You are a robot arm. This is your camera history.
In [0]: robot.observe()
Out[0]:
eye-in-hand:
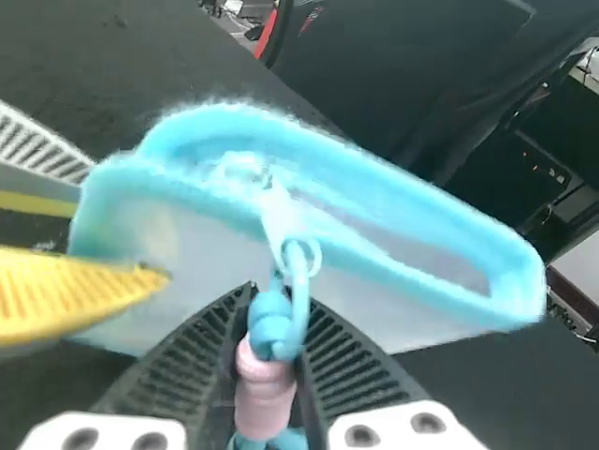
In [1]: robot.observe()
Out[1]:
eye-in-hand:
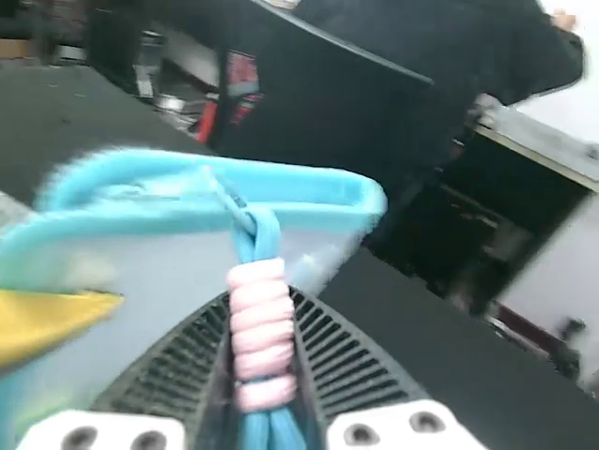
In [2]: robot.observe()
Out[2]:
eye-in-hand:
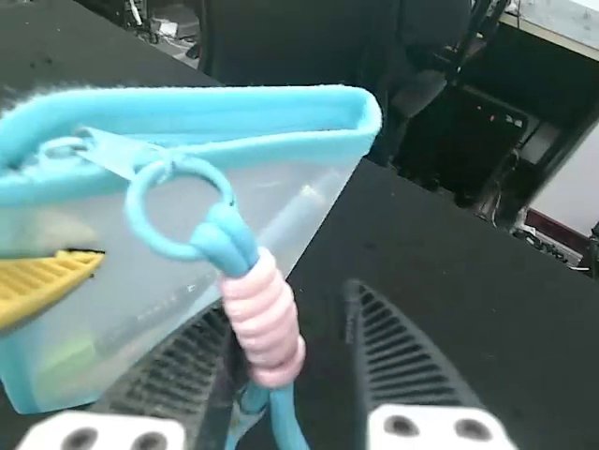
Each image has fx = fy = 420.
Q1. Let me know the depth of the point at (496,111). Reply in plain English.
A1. Roughly 139.8 cm.

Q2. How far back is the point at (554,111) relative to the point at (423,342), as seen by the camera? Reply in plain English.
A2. It's 132.0 cm deeper.

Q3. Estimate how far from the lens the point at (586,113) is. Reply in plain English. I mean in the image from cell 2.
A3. The point at (586,113) sits about 136.5 cm away.

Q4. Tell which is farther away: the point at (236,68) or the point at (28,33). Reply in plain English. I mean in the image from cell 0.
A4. Probably the point at (236,68).

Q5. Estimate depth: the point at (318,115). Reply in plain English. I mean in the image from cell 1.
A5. Somewhere near 77.4 cm.

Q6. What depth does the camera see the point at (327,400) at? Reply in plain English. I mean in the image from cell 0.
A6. Around 8.9 cm.

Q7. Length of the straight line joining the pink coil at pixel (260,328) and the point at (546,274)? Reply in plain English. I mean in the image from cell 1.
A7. ~176.8 cm

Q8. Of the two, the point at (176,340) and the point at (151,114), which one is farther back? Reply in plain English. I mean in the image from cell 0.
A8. My answer is the point at (151,114).

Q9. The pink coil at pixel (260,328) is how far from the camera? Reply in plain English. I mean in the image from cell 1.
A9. I'd estimate 11.0 cm.

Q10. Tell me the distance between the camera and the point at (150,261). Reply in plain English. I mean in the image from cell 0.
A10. Around 15.7 cm.

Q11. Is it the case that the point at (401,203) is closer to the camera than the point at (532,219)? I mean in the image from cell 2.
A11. Yep

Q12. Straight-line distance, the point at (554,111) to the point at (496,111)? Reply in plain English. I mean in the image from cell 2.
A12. Just about 20.6 cm.

